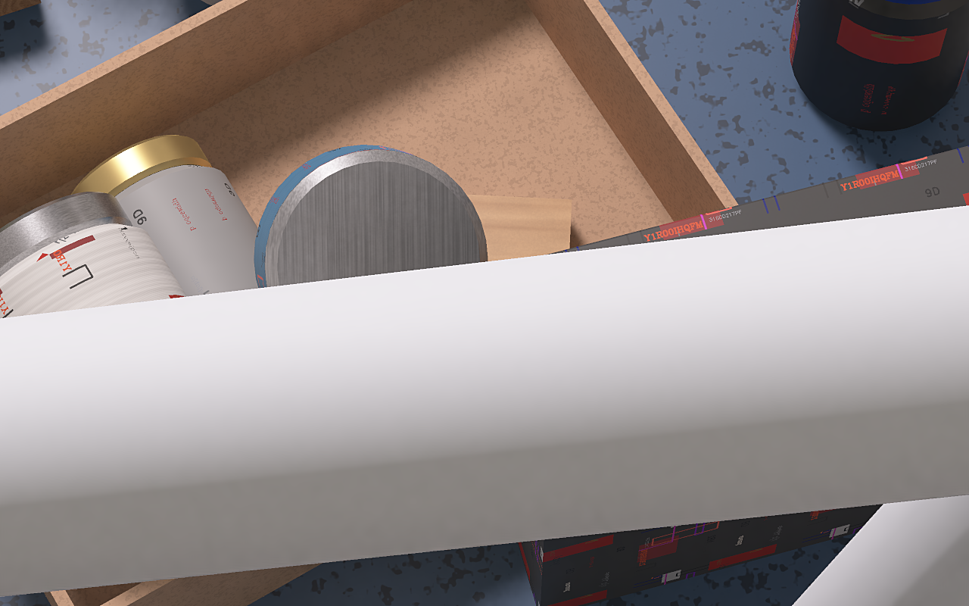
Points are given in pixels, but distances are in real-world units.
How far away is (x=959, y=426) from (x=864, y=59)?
1.920 ft

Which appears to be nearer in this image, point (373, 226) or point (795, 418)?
point (795, 418)

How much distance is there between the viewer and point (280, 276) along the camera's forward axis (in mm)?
1160

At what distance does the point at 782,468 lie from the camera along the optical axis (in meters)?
0.676

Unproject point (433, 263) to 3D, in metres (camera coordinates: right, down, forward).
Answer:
(-0.019, -0.015, 1.172)

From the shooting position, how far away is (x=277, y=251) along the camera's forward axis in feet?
3.802

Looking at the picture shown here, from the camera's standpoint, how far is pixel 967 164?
3.453ft

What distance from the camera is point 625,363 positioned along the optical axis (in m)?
0.673

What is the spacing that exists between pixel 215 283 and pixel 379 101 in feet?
0.463

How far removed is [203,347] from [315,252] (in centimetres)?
47.1

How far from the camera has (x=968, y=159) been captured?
41.47 inches

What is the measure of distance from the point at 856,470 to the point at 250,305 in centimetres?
13.9

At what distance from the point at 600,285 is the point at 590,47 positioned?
0.590m

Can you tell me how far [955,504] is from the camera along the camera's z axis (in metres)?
0.777

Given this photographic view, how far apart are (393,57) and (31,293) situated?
240mm

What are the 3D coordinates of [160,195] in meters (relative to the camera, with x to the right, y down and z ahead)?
(-0.126, -0.042, 1.214)

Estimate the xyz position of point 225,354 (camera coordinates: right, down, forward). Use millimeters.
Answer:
(-57, 11, 688)

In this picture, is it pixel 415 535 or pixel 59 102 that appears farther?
pixel 59 102

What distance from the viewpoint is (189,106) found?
1291 mm

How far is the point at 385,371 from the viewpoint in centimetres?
68.1

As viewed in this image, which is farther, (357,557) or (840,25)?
(840,25)
